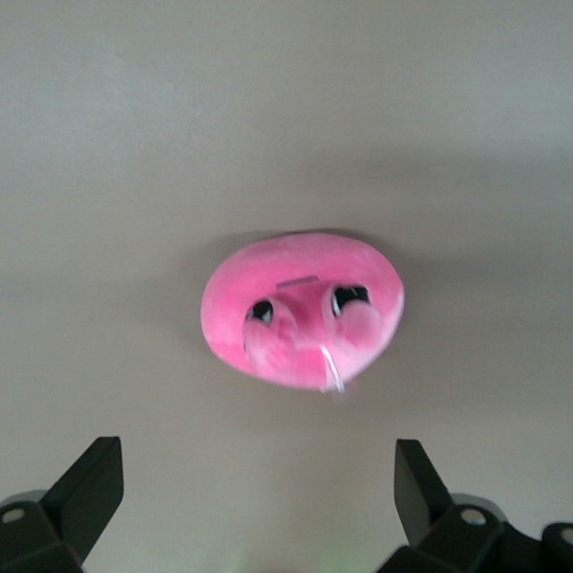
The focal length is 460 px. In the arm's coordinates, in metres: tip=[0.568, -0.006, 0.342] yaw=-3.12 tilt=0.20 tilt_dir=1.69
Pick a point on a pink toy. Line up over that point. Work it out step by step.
Pink toy: at (301, 309)
Going straight down, the gripper lands at: (268, 304)
Offset right in the picture ≈ 0.025 m
Offset up in the picture ≈ -0.010 m
Picture right, in the arm's axes = (cos(yaw), sin(yaw)) = (cos(-3.12), sin(-3.12)) = (-1.000, -0.022)
Picture up, in the arm's axes = (-sin(yaw), cos(yaw)) = (0.022, -1.000)
Move = offset right × picture right + offset up × picture up = 0.025 × (-1.000, -0.022) + (-0.010) × (0.022, -1.000) = (-0.025, 0.009) m
New position = tip + move = (0.568, -0.006) + (-0.025, 0.009) = (0.543, 0.003) m
Distance to move = √((-0.025)² + 0.009²) = 0.027 m
Lined up to begin with (within 0.02 m)? 0.027 ≥ 0.02, so no
